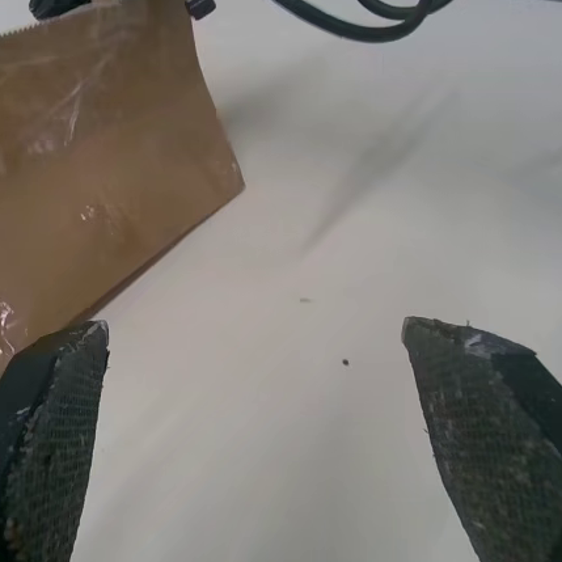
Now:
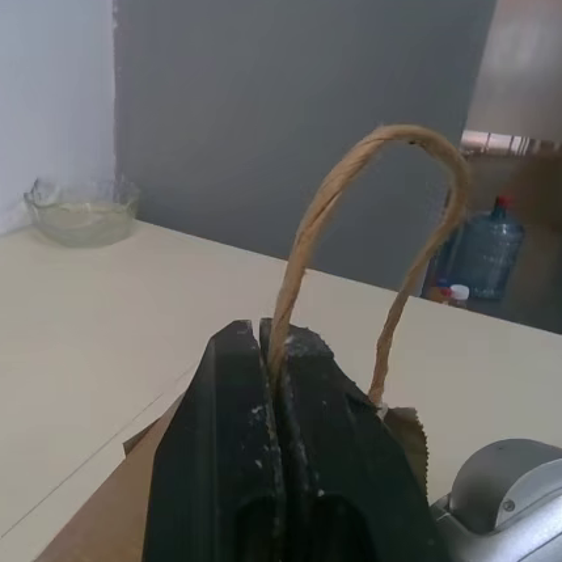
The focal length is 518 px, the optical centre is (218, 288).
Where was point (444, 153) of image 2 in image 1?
moved
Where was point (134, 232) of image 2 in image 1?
out of view
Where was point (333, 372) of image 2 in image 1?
on the gripper
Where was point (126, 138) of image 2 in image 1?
out of view
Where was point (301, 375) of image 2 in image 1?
on the gripper
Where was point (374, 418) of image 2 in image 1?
on the gripper
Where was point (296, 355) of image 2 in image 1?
on the gripper
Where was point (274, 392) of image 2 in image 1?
on the gripper
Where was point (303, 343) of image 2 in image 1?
on the gripper
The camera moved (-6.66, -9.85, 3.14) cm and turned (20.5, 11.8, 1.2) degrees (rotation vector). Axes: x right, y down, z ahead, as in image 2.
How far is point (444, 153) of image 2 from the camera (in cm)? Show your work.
Match in image 1: it moved, so can't triangulate
Estimated depth ≈ 9.0 cm
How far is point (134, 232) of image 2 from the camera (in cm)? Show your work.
Match in image 1: out of view, so can't triangulate
Estimated depth ≈ 81.2 cm
